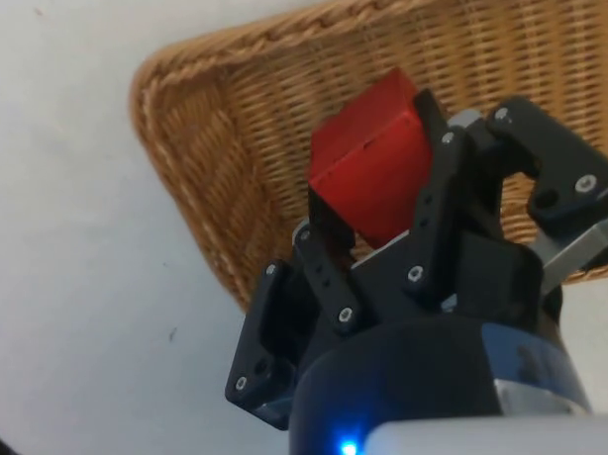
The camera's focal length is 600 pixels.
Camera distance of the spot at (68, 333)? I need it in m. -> About 0.473m.
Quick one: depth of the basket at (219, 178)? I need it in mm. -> About 333mm.
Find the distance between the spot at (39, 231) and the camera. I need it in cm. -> About 41.5cm.
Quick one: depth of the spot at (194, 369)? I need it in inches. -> About 19.3in.
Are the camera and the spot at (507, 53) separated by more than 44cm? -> No.
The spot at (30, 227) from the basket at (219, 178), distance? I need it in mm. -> About 162mm.
